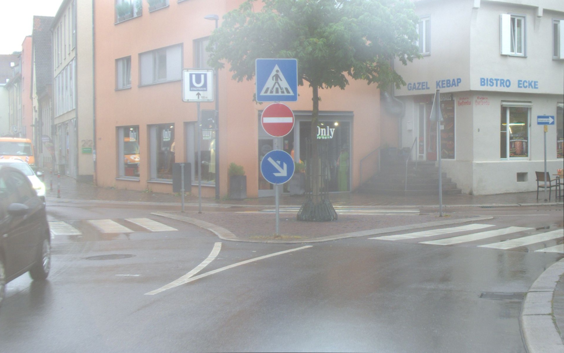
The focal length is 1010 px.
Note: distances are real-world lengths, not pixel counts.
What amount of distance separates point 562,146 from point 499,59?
4.50 metres

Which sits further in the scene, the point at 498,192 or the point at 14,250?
the point at 498,192

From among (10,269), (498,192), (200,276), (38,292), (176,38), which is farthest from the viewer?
(176,38)

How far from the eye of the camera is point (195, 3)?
119ft

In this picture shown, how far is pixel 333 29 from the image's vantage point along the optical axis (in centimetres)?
2101

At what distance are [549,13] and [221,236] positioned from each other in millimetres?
20400

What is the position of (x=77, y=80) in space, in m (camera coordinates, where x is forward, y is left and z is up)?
(58.76, 11.85, 5.35)

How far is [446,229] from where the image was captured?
20505 millimetres

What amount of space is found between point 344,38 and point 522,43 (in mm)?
15630

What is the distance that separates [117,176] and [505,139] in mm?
18360

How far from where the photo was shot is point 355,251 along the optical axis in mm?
15741

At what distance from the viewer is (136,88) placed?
4208 centimetres

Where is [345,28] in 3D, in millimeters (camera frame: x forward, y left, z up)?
(20207, -1322, 2871)

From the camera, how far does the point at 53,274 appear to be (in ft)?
41.6

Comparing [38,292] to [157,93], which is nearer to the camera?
[38,292]

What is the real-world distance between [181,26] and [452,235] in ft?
67.8

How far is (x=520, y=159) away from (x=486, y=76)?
340 centimetres

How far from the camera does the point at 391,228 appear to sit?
1992cm

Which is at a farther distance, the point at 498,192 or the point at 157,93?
the point at 157,93

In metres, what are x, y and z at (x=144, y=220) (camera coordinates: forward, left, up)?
(23.11, 3.12, -1.07)

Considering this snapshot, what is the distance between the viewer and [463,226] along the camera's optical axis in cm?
2132

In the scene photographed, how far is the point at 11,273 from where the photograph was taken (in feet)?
33.8

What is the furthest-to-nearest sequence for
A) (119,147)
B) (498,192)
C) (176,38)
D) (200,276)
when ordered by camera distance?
(119,147), (176,38), (498,192), (200,276)
